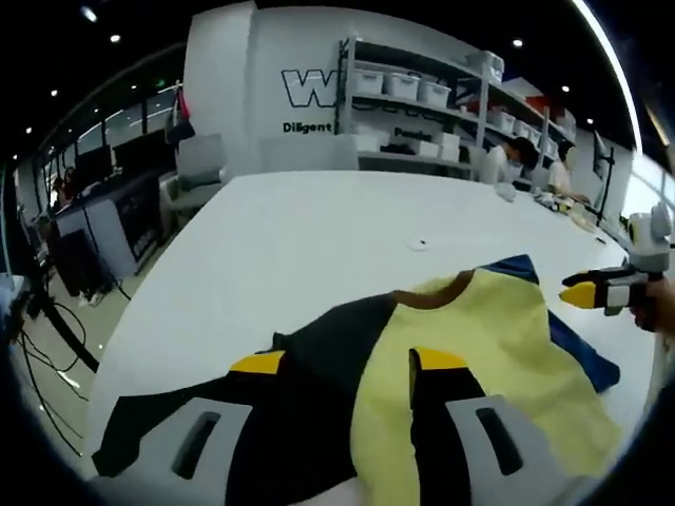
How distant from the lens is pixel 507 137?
6.757ft

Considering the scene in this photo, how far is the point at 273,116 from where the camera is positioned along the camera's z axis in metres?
2.00

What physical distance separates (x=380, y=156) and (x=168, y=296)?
1.96m

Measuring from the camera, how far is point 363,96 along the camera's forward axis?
5.127ft

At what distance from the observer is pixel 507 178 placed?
4.289ft

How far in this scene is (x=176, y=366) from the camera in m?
0.16

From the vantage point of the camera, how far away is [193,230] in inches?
15.58

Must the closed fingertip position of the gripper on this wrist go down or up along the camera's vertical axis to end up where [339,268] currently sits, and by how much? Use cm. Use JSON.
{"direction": "up", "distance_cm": 2.8}

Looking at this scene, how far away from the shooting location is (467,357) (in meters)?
0.18

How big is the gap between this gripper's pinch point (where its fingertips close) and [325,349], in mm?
79

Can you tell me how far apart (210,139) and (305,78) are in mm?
1198

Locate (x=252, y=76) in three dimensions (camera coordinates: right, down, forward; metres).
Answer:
(-0.940, -1.845, 1.656)

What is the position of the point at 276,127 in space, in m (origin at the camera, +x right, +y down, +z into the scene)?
(-0.707, -1.356, 2.071)

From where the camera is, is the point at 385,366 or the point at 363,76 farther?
the point at 363,76

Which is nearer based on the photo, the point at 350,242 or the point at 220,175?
the point at 350,242

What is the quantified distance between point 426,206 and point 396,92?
170.6cm

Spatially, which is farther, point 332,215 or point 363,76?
point 363,76

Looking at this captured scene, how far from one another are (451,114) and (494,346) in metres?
2.33

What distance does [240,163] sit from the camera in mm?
1960

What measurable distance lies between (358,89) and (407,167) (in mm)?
1175

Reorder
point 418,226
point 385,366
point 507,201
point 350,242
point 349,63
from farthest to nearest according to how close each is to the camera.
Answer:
point 349,63
point 507,201
point 418,226
point 350,242
point 385,366

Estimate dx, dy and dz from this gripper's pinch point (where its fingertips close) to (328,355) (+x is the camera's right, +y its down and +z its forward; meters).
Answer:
(-0.010, 0.042, 0.062)

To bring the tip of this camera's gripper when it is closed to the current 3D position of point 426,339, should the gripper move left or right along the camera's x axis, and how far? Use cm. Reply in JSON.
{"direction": "right", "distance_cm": 8.8}

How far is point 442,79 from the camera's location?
2040 millimetres

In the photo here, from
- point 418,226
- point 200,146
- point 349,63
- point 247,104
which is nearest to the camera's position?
point 418,226

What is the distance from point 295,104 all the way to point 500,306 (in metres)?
2.52

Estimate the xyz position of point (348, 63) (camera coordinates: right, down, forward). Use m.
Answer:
(0.052, -1.578, 1.373)
